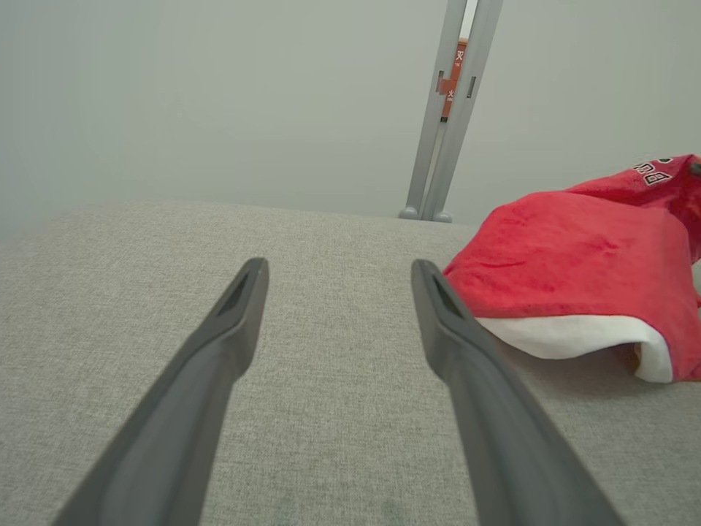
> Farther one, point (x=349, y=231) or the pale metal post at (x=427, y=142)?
The pale metal post at (x=427, y=142).
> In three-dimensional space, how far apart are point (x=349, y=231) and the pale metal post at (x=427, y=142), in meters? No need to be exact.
0.39 m.
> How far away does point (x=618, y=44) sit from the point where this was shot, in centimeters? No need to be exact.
59 cm.
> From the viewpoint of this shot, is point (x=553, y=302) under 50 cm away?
Yes.
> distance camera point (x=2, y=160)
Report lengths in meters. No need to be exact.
0.65 m.
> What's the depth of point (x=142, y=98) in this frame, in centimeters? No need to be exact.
61 cm.
